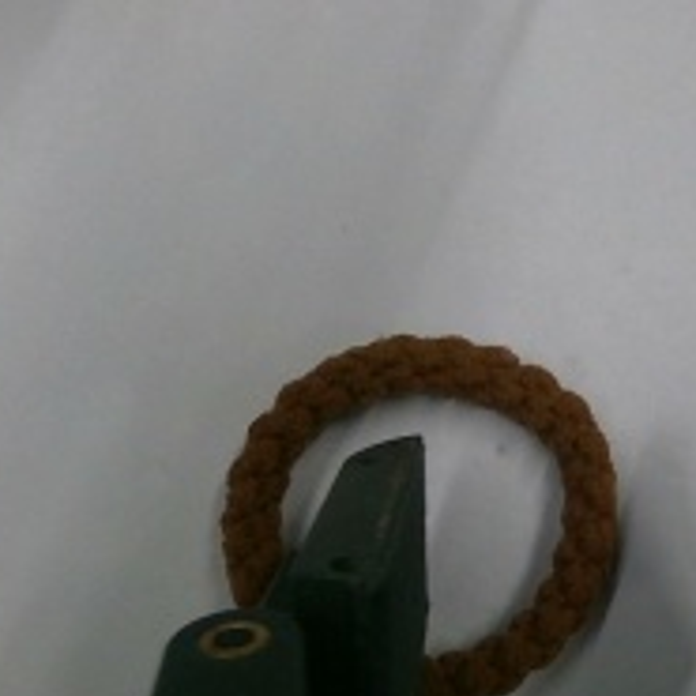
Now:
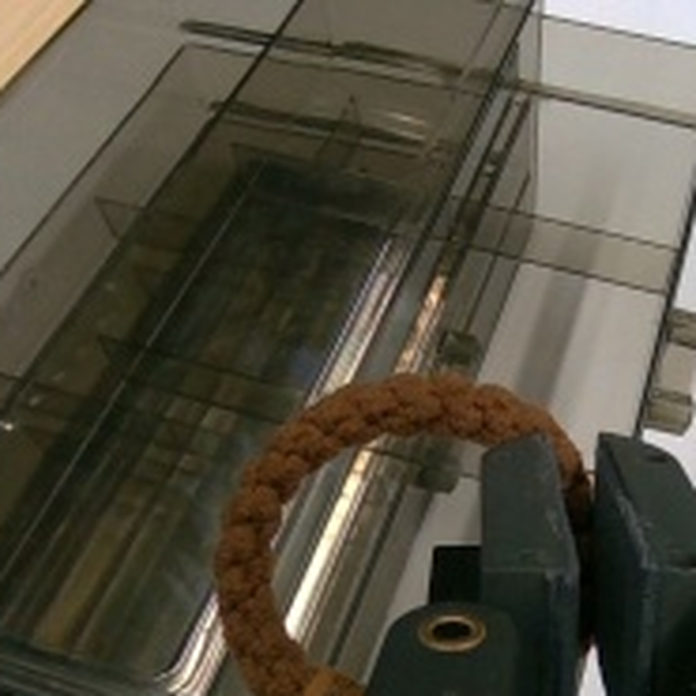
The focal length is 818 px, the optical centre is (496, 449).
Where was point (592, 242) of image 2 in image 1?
out of view
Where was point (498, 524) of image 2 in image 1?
on the gripper
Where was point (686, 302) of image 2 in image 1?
out of view
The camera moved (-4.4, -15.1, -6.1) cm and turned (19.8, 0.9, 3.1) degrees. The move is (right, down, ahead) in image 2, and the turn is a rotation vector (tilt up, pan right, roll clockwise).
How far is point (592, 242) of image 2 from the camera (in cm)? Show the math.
Same point in image 1: out of view, so can't triangulate
Depth: about 21.8 cm
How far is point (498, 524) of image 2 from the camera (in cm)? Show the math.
Same point in image 1: it moves with the camera, so can't triangulate
Depth: about 8.4 cm
